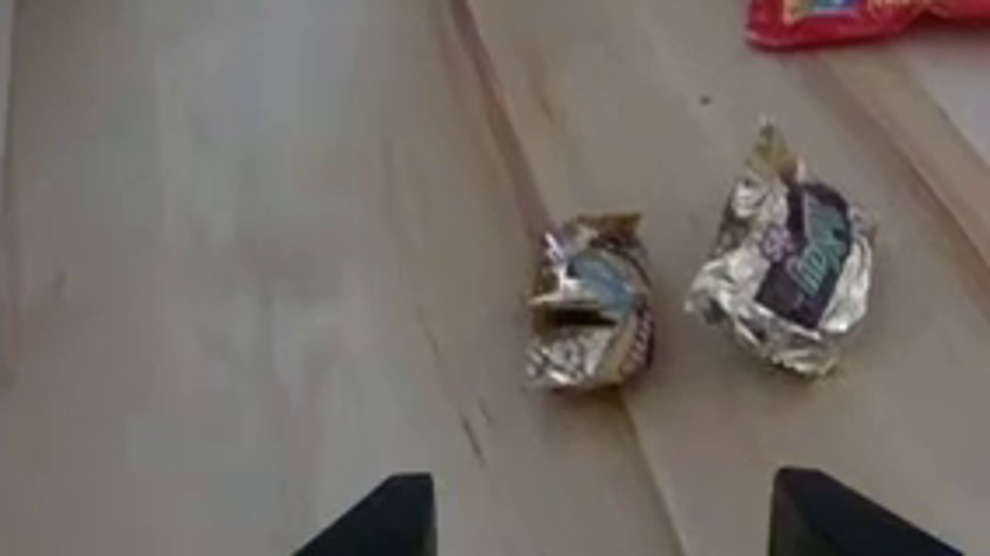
**Question:** Does the right half of the photo contain more or less of the gold-and-dark wrapper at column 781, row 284 than the left half?
**Answer:** More.

**Question:** If the gold-and-dark wrapper gets towed away from the middle of the image, which side goes first, right or left?
**Answer:** Right.

